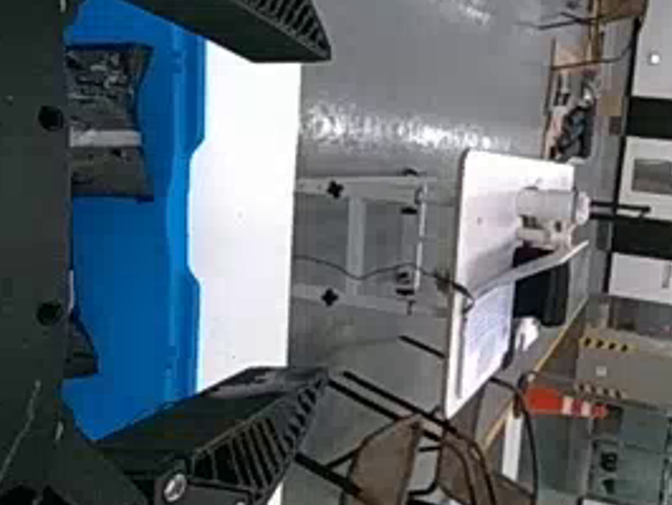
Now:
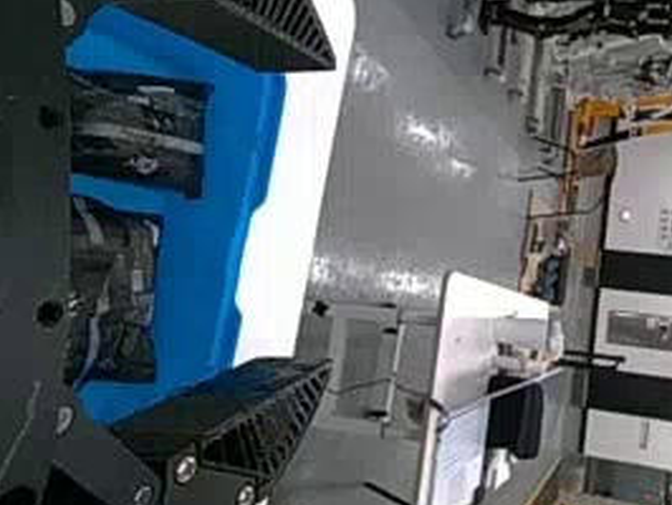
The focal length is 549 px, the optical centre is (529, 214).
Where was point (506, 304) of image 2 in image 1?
[529, 173]
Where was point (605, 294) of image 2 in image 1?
[631, 142]
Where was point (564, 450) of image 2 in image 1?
[590, 291]
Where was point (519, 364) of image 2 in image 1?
[543, 237]
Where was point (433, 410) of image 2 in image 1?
[457, 293]
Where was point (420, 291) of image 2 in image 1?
[442, 152]
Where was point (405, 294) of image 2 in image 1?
[426, 157]
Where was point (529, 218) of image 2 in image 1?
[552, 69]
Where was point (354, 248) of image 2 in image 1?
[369, 114]
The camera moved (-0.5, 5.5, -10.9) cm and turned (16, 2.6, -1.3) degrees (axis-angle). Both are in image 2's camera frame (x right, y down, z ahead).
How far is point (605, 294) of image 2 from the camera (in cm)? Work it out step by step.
Same point in image 1: (631, 142)
Lens distortion: small
Corrected for the turn = (631, 142) rotated by (-16, -2.6, 1.3) degrees = (605, 298)
Disparity in y = 298 - 294 = 4 px, too small to triangulate
Depth by eye ~ 745.0 cm
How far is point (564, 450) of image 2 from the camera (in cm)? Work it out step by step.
Same point in image 1: (590, 291)
Lens distortion: small
Corrected for the turn = (590, 291) rotated by (-16, -2.6, 1.3) degrees = (565, 459)
Disparity in y = 459 - 450 = 9 px, too small to triangulate
Depth by eye ~ 740.4 cm
